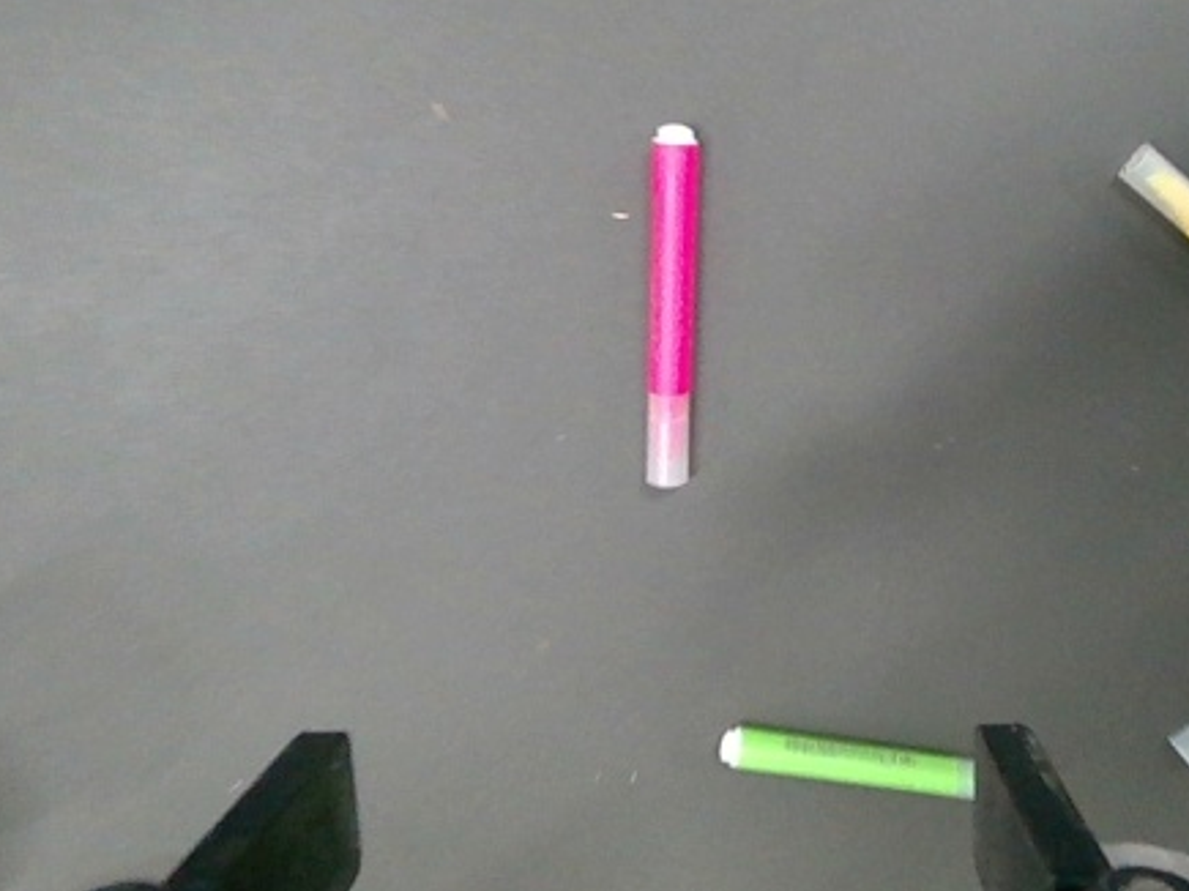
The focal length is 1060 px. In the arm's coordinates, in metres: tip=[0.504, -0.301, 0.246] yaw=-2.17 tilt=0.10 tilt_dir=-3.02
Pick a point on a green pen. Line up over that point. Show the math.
Green pen: pixel (851, 763)
Going straight down, the gripper lands at: (668, 459)
Offset right in the picture ≈ 0.071 m
Offset up in the picture ≈ -0.129 m
Picture right, in the arm's axes = (cos(yaw), sin(yaw)) = (cos(-2.17), sin(-2.17)) = (-0.564, -0.826)
Picture up, in the arm's axes = (-sin(yaw), cos(yaw)) = (0.826, -0.564)
Move = offset right · picture right + offset up · picture up = 0.071 · (-0.564, -0.826) + (-0.129) · (0.826, -0.564) = (-0.147, 0.014) m
Goal = tip + move = (0.504, -0.301) + (-0.147, 0.014) = (0.357, -0.287) m
Length of the move = √((-0.147)² + 0.014²) = 0.148 m
Lined up to begin with (within 0.02 m)? 0.148 ≥ 0.02, so no
